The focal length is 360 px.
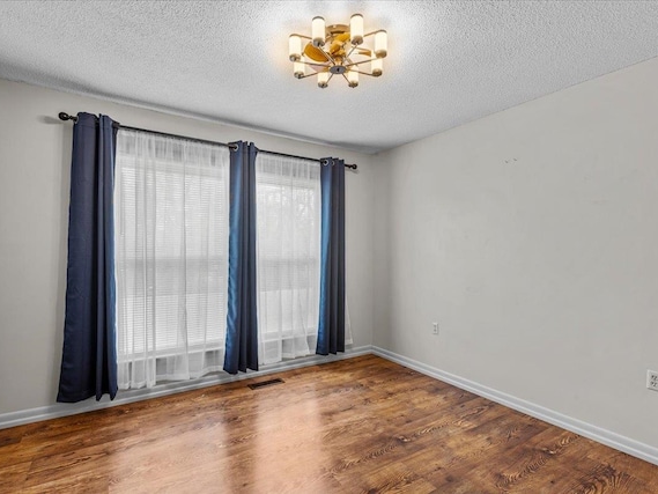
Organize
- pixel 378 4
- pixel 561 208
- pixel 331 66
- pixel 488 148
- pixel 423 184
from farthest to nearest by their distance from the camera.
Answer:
1. pixel 423 184
2. pixel 488 148
3. pixel 561 208
4. pixel 331 66
5. pixel 378 4

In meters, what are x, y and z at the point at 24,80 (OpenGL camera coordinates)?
(-2.12, 1.16, -2.45)

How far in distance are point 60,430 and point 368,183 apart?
3.63 m

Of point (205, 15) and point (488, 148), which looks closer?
point (205, 15)

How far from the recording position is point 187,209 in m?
3.07

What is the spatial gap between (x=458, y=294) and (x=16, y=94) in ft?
12.6

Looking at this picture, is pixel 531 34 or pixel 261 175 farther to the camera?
pixel 261 175

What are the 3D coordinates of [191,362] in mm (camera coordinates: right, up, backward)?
(-1209, -1015, -3123)

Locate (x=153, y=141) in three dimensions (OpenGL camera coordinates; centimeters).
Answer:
(-144, 86, -291)

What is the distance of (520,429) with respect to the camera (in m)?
2.53

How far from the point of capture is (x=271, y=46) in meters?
2.07

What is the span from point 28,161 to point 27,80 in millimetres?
555

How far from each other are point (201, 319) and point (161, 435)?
38.7 inches

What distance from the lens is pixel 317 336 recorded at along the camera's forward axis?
12.7ft

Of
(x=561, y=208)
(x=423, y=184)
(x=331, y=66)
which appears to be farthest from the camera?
(x=423, y=184)

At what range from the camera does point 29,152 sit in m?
2.50

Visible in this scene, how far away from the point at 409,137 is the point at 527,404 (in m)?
2.62

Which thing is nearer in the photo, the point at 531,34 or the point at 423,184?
the point at 531,34

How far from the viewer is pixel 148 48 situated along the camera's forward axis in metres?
2.07

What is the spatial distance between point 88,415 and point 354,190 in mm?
3253

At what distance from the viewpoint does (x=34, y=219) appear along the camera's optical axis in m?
2.51

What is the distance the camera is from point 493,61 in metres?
2.24

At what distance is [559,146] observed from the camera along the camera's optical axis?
8.64ft
